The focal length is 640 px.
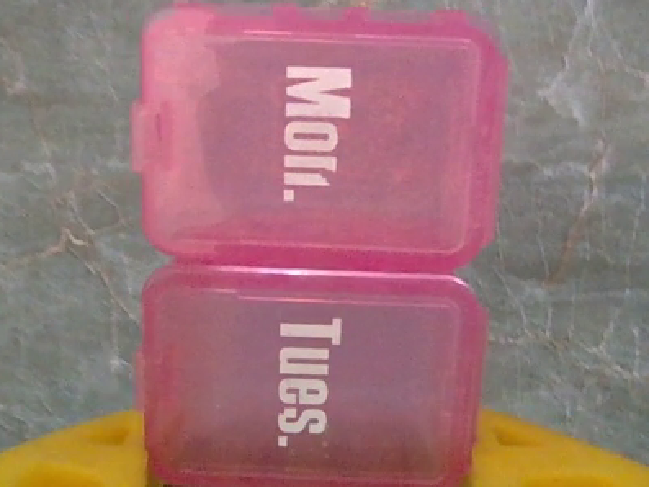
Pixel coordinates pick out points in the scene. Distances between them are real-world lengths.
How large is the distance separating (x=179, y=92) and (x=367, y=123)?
2.0 centimetres

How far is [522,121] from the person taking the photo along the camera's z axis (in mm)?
176

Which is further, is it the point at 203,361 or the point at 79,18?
the point at 79,18

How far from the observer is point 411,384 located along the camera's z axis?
0.243 ft

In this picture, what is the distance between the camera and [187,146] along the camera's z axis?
0.069 m

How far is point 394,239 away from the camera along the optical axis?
0.070m

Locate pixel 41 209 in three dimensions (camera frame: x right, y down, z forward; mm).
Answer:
(-114, -14, 256)

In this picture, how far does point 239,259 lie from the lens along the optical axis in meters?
0.072

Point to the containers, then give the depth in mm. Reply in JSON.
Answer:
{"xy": [313, 254], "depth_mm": 71}

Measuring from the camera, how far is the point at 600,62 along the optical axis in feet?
0.545

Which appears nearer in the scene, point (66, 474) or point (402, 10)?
point (66, 474)

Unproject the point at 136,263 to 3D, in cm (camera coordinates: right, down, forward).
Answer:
(-7.0, 0.7, 23.7)

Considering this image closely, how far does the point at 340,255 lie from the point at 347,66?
20mm

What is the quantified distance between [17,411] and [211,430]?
23.2 cm

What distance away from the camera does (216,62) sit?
0.218 ft

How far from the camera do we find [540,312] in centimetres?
17.8

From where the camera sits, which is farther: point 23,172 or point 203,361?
point 23,172

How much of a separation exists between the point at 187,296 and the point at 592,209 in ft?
0.433
